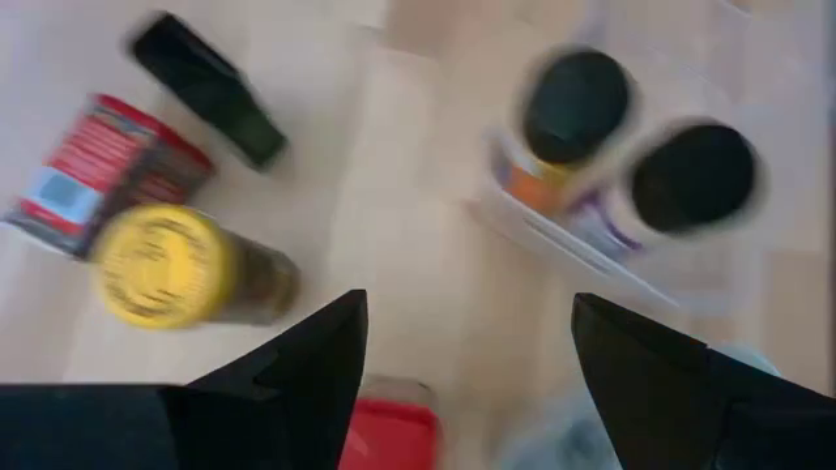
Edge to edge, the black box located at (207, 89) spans 3.0 centimetres.
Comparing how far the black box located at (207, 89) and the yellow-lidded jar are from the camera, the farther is the black box.
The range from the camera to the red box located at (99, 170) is 21.0 centimetres.
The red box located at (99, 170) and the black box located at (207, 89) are 6.8 centimetres apart.
